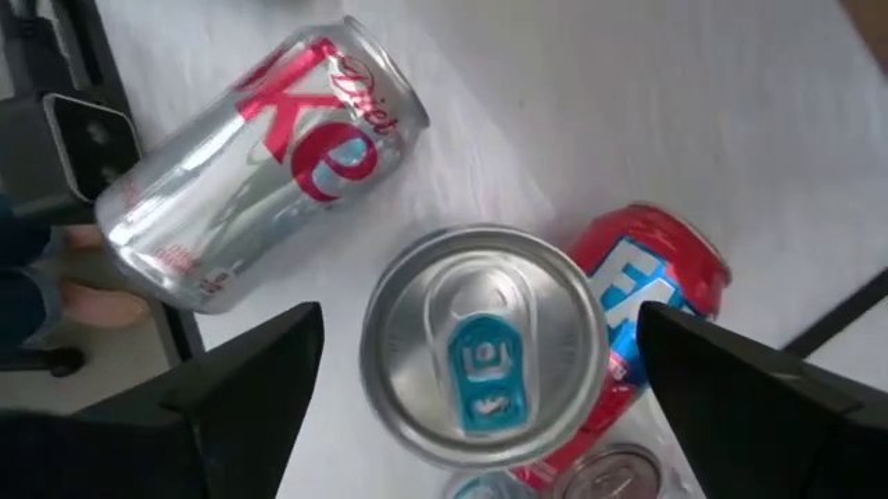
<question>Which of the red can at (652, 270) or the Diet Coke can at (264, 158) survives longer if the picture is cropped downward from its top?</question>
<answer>the red can</answer>
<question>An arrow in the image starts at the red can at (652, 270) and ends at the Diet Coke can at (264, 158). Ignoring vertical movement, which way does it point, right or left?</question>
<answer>left</answer>
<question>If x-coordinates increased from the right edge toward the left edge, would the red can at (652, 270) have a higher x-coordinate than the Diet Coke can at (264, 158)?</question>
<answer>no</answer>
